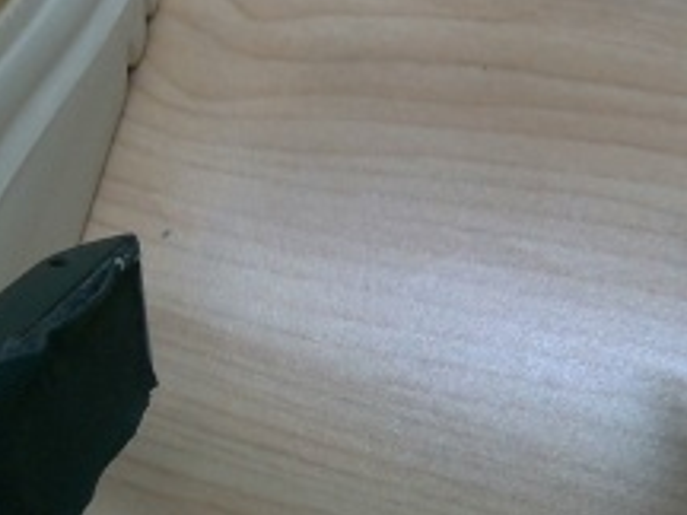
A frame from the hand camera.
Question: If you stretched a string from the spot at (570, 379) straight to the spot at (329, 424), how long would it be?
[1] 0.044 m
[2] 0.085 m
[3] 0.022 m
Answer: [1] 0.044 m

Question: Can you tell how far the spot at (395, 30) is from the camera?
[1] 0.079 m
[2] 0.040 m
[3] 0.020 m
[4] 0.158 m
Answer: [4] 0.158 m

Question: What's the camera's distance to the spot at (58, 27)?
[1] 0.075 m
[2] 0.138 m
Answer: [2] 0.138 m

